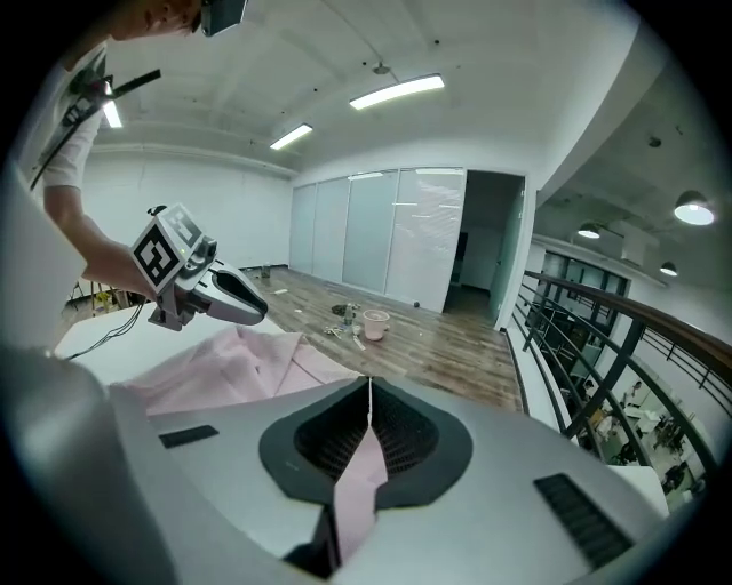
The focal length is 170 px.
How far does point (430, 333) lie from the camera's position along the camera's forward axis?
2.049 m

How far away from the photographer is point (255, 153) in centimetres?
308.7

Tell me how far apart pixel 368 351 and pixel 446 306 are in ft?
6.826

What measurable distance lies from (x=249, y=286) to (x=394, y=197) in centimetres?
315.7

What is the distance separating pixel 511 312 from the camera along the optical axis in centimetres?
210.2

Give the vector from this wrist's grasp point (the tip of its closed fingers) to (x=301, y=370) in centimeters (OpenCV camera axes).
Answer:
(-9.2, 5.3, 12.3)

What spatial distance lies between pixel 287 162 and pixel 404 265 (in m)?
4.319

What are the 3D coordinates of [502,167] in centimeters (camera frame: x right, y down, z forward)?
(190.4, -187.1, 177.4)

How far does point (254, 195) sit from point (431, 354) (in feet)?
17.102

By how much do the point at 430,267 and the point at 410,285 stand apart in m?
0.465

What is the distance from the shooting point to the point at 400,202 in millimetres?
2761

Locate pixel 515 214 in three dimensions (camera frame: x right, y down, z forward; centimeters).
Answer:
(230.9, -132.7, 212.6)

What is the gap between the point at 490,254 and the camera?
14.424 feet

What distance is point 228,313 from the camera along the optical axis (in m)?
0.196

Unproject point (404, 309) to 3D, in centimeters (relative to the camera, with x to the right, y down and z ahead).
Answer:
(55.0, 18.7, 274.2)

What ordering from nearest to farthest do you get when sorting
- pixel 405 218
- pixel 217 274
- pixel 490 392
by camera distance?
1. pixel 217 274
2. pixel 490 392
3. pixel 405 218

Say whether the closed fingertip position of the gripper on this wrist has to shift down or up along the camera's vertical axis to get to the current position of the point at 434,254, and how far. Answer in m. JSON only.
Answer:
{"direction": "up", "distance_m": 0.747}

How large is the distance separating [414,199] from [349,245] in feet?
5.119

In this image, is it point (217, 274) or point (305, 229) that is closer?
point (217, 274)

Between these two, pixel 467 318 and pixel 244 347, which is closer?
pixel 244 347

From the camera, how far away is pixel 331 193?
3.530 meters

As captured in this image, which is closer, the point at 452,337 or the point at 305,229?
the point at 452,337

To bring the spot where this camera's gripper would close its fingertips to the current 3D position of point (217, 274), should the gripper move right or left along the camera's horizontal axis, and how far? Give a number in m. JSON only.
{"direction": "left", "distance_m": 0.219}

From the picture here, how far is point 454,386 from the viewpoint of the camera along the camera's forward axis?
3.965 feet

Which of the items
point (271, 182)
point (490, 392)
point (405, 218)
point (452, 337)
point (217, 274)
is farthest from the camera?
point (271, 182)

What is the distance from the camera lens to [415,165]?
245.6cm

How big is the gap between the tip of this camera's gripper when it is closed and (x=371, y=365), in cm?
139.5
